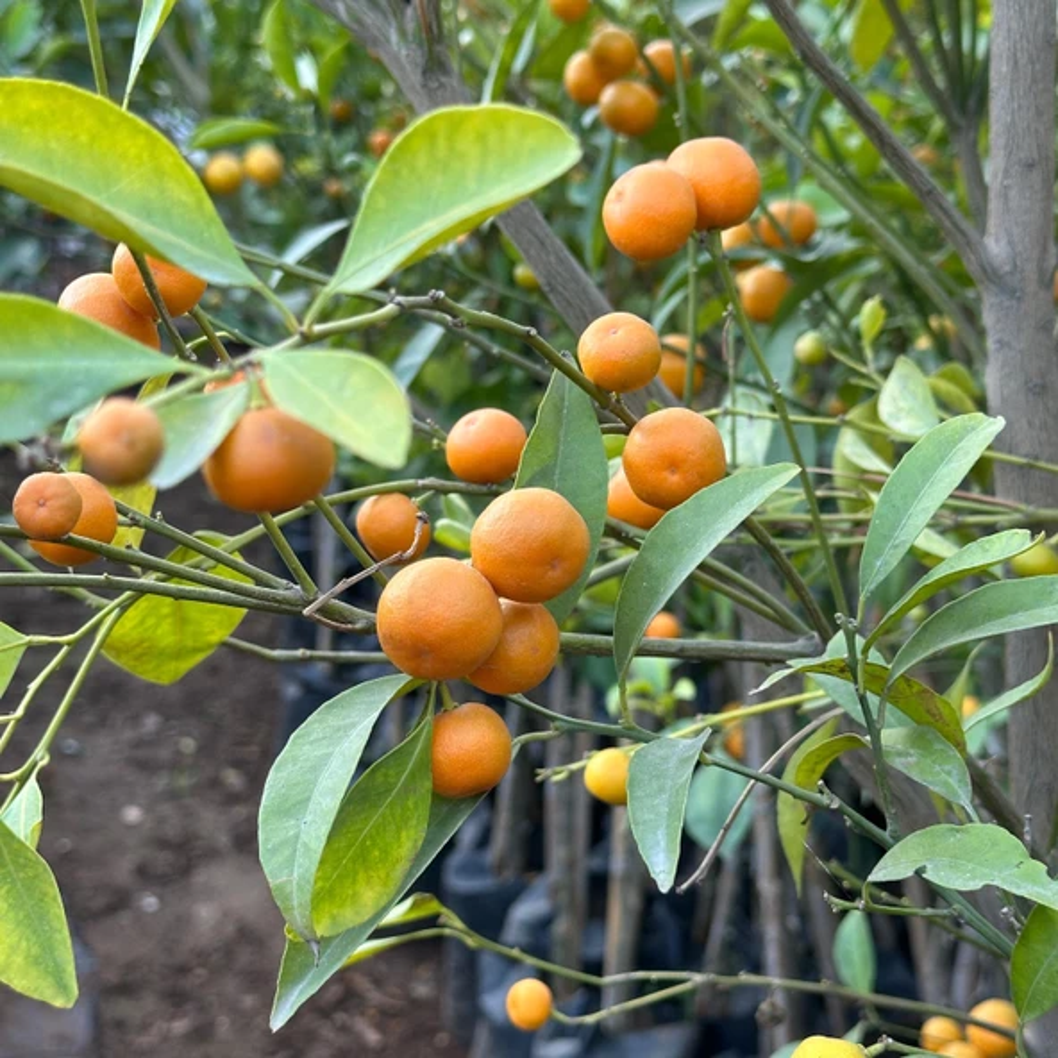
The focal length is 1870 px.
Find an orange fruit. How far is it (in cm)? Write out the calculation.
Pixel: (268, 463)
Opposite edges: (202, 476), (333, 449)
Size in the image = sqrt((333 - 202)^2 + (476 - 449)^2) = 134 px
Real size ≈ 2.9 cm
Depth = focal length * real size / size in the image = 1870 * 2.9 / 134 = 40.5 cm
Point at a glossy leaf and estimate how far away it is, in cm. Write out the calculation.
Pixel: (315, 792)
Opposite edges: (274, 898), (360, 683)
Size in the image = sqrt((360 - 274)^2 + (898 - 683)^2) = 232 px
Real size ≈ 6.4 cm
Depth = focal length * real size / size in the image = 1870 * 6.4 / 232 = 51.6 cm
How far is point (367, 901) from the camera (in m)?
0.530
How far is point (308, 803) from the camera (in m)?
0.511
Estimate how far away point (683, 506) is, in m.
0.551
